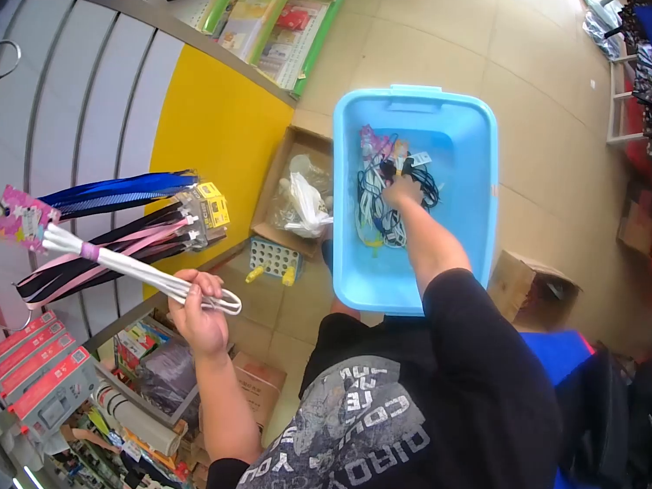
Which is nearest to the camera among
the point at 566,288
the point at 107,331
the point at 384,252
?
the point at 107,331

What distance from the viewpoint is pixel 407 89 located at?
1.492 ft

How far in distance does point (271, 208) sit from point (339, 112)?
2.881 ft

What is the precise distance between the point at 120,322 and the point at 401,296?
27.98 inches

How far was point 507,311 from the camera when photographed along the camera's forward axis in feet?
3.107

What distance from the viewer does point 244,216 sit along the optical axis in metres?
1.160

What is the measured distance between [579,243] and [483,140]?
233.7cm

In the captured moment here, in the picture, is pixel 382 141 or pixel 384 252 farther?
pixel 384 252

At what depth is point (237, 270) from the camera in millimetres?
1497

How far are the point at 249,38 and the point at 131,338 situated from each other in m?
2.169

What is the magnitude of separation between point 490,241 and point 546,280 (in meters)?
0.930

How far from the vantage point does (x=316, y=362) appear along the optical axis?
703mm

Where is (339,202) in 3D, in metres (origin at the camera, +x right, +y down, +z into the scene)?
(0.028, -0.086, 0.538)

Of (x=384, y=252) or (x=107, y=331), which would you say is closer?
(x=107, y=331)

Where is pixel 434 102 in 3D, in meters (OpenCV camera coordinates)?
(0.223, -0.297, 0.466)

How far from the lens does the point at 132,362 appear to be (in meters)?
2.108

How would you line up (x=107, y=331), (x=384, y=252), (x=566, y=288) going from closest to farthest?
(x=107, y=331)
(x=384, y=252)
(x=566, y=288)

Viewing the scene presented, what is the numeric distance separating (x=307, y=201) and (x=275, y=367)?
119.0 cm

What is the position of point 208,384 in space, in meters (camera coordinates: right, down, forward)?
(-0.168, 0.197, 0.314)

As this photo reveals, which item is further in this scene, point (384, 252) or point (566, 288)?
point (566, 288)

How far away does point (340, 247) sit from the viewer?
56.2 centimetres

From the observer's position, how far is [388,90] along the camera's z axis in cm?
46.9

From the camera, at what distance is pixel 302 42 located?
36.47 inches
